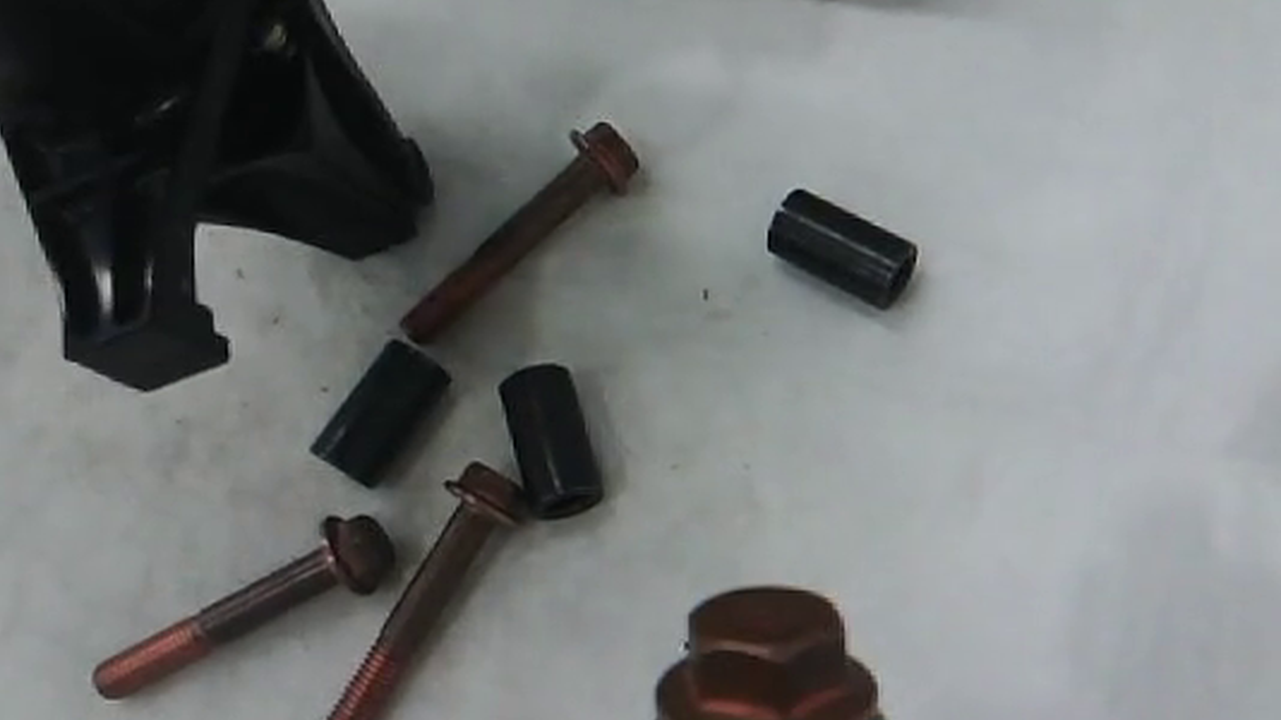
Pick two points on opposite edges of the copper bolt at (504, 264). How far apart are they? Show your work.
Real span ≈ 7.0 cm
Opposite edges: (437, 337), (621, 138)
Span in the image = √((621 - 437)² + (337 - 138)²) = 271 px
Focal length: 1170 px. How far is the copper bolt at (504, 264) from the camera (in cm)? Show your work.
Depth = focal length × real span / span in the image = 1170 × 7.0 / 271 = 30.2 cm
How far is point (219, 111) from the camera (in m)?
0.222
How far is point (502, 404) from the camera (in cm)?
28.7
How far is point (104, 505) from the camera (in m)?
0.301
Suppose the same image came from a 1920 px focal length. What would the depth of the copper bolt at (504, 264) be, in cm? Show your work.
Depth = focal length × real span / span in the image = 1920 × 7.0 / 271 = 49.6 cm
